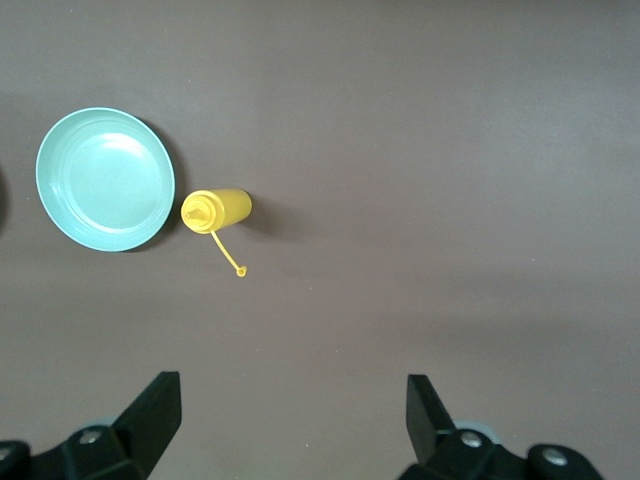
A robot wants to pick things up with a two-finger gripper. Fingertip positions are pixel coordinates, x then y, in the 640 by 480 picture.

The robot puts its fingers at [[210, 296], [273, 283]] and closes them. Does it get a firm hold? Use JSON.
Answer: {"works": false, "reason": "misses"}

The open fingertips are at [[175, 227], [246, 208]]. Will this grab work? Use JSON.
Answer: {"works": true}

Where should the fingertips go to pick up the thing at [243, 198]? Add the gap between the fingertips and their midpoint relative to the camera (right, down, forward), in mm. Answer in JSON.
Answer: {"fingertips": [[205, 247], [237, 188]], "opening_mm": 77, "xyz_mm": [-114, -26, 437]}

